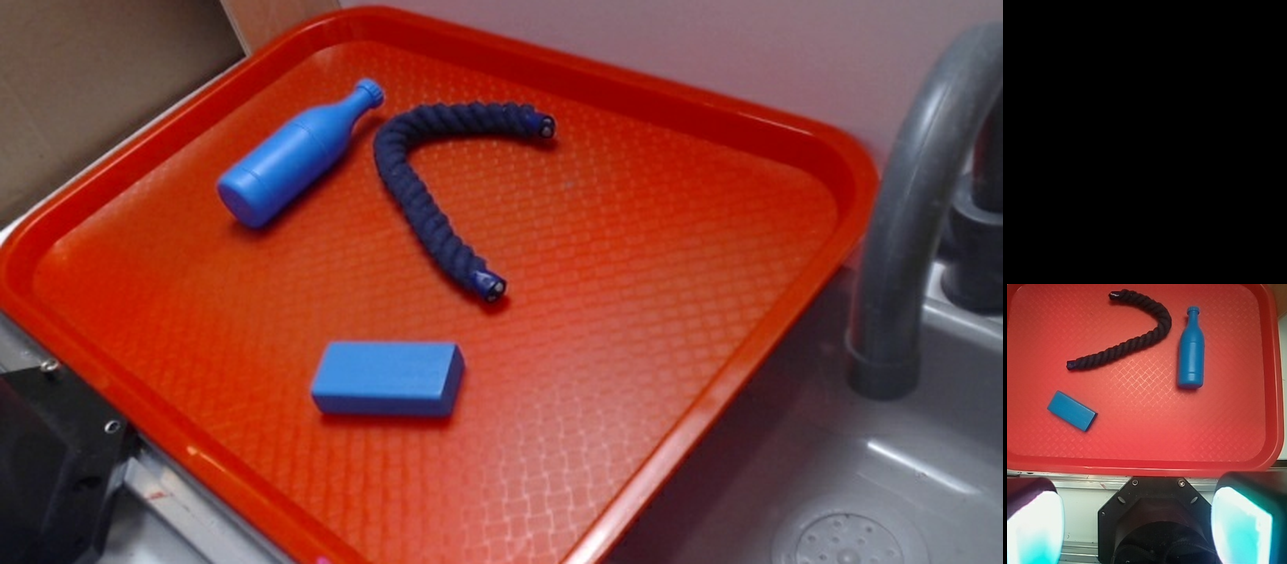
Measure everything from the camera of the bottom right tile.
[INFO] estimated width of the blue bottle-shaped toy near (1190, 348): 0.032 m
[INFO] estimated width of the blue block near (1071, 411): 0.031 m
[INFO] which bigger the blue bottle-shaped toy near (1190, 348) or the blue block near (1071, 411): The blue bottle-shaped toy
[INFO] distance from the blue block near (1071, 411) to the blue bottle-shaped toy near (1190, 348): 0.182 m
